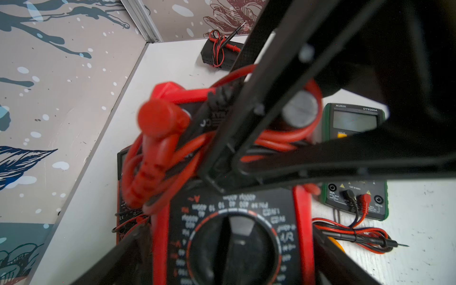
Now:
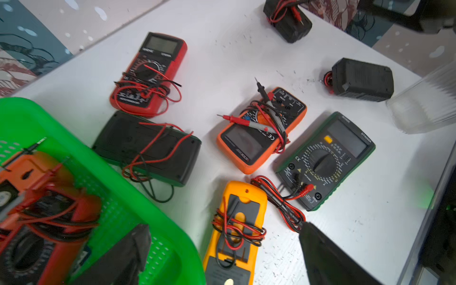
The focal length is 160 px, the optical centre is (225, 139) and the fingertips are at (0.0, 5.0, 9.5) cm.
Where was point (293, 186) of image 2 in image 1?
[349, 207]
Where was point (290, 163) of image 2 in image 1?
[329, 185]
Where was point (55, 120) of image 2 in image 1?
out of view
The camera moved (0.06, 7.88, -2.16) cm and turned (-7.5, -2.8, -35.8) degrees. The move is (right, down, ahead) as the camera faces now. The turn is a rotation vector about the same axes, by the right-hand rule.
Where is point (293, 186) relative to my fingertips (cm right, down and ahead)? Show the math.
Same point in image 1: (349, 207)
Lens distortion: small
Corrected for the turn = (349, 207) rotated by (7.5, 2.8, 35.8) degrees = (297, 244)
Parallax in y = 244 − 186 = 58 px
Pixels from centre = 244 − 139 = 105 px
Depth = (focal length × move down − pixels from centre × move ahead) ÷ parallax = (160 × 7.88 − 105 × (-2.16)) ÷ 58 = (1260.8 − (-226.8)) ÷ 58 = 1487.6 ÷ 58 = 25.6 cm
Right of the camera ≈ 10.9 cm
Down from the camera ≈ 7.1 cm
Offset = (right, down, depth) − fingertips = (10.9, 7.1, 25.6) − (0.0, 5.0, 9.5) = (10.9, 2.1, 16.1) cm
Between the fingers? no
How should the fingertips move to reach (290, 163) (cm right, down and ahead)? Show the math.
Same point in image 1: (329, 185)
Lens distortion: small
Corrected for the turn = (329, 185) rotated by (7.5, 2.8, 35.8) degrees = (294, 218)
Parallax in y = 218 − 163 = 55 px
Pixels from centre = 218 − 139 = 79 px
Depth = (focal length × move down − pixels from centre × move ahead) ÷ parallax = (160 × 7.88 − 79 × (-2.16)) ÷ 55 = (1260.8 − (-170.64)) ÷ 55 = 1431.44 ÷ 55 = 26.0 cm
Right of the camera ≈ 10.6 cm
Down from the camera ≈ 3.7 cm
Offset = (right, down, depth) − fingertips = (10.6, 3.7, 26.0) − (0.0, 5.0, 9.5) = (10.6, -1.3, 16.5) cm
Between the fingers? no
